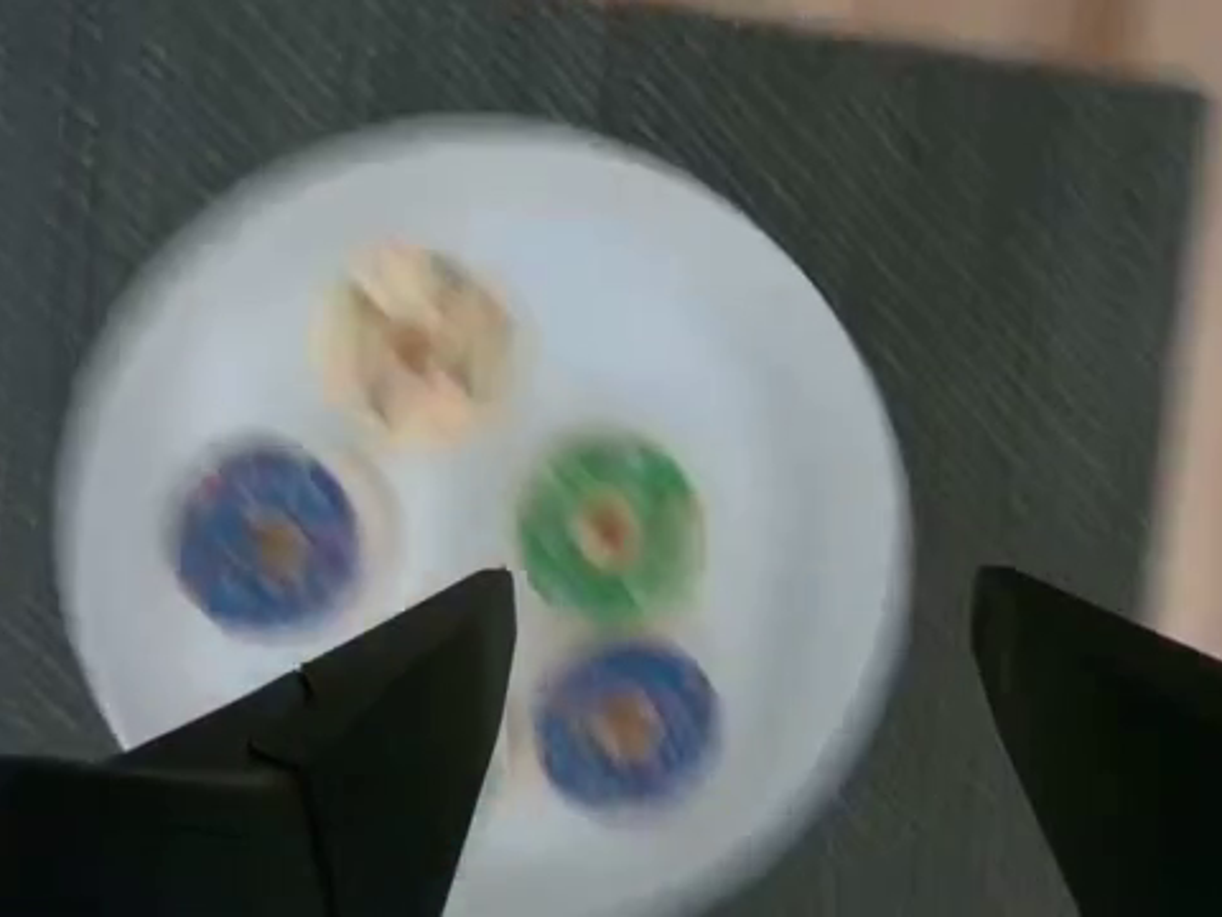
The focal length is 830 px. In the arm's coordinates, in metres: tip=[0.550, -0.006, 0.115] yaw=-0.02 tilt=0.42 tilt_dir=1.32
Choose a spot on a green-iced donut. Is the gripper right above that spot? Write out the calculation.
Green-iced donut: at (609, 523)
Spot straight below the gripper: (682, 568)
Gap right in the image ~ -0.017 m
Gap up in the image ~ 0.012 m
Image right, in the arm's axes = (cos(yaw), sin(yaw)) = (cos(-0.02), sin(-0.02)) = (1.000, -0.020)
Image up, in the arm's axes = (-sin(yaw), cos(yaw)) = (0.020, 1.000)
Move = gap right * image right + gap up * image up = -0.017 * (1.000, -0.020) + 0.012 * (0.020, 1.000) = (-0.017, 0.012) m
Target = tip + move = (0.550, -0.006) + (-0.017, 0.012) = (0.533, 0.006) m
Distance to move = sqrt((-0.017)**2 + 0.012**2) = 0.021 m
Lined up (within 0.02 m)? 0.021 >= 0.02, so no
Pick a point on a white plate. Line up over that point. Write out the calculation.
White plate: at (683, 342)
Spot straight below the gripper: (682, 568)
Gap right in the image ~ 0.001 m
Gap up in the image ~ 0.057 m
Image right, in the arm's axes = (cos(yaw), sin(yaw)) = (cos(-0.02), sin(-0.02)) = (1.000, -0.020)
Image up, in the arm's axes = (-sin(yaw), cos(yaw)) = (0.020, 1.000)
Move = gap right * image right + gap up * image up = 0.001 * (1.000, -0.020) + 0.057 * (0.020, 1.000) = (0.002, 0.057) m
Target = tip + move = (0.550, -0.006) + (0.002, 0.057) = (0.552, 0.051) m
Distance to move = sqrt(0.002**2 + 0.057**2) = 0.057 m
Lined up to begin with (within 0.02 m)? 0.057 >= 0.02, so no
